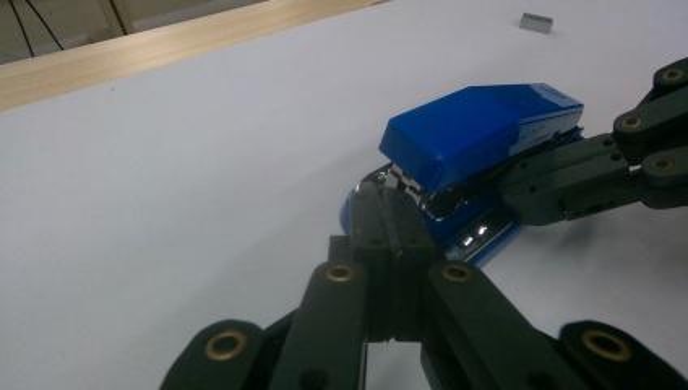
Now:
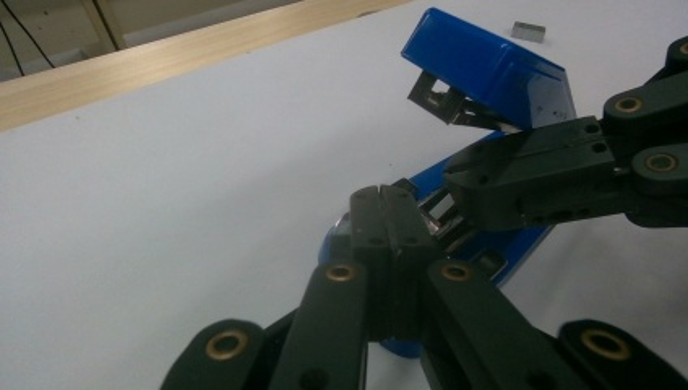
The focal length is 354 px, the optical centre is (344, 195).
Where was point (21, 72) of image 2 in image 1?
[32, 54]
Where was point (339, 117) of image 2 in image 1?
[353, 98]
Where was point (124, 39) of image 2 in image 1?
[132, 26]
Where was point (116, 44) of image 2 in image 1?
[124, 30]
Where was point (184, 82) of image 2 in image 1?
[204, 61]
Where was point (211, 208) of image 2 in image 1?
[233, 177]
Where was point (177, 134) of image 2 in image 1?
[199, 109]
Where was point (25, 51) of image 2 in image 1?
[36, 35]
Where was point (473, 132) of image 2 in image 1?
hidden
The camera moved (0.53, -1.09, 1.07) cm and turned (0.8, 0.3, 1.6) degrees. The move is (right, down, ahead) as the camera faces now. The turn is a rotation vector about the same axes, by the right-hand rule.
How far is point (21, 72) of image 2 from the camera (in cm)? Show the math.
Same point in image 1: (32, 54)
Lens distortion: small
With the camera's turn undone = (32, 54) rotated by (-0.8, -0.3, -1.6) degrees = (27, 68)
Parallax in x = 27 - 21 = 6 px, too small to triangulate
Depth ≈ 94.7 cm
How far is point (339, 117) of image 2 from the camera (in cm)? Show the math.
Same point in image 1: (353, 98)
Lens distortion: small
With the camera's turn undone = (353, 98) rotated by (-0.8, -0.3, -1.6) degrees = (348, 103)
Parallax in y = 103 - 117 = -14 px
Pixels from centre = 103 - 195 = -92 px
Depth = (focal length × move down - pixels from centre × move ahead) / parallax = (354 × (-1.09) - (-92) × 1.07) / (-14) = (-385.86 - (-98.44)) / (-14) = -287.42 / (-14) = 20.5 cm
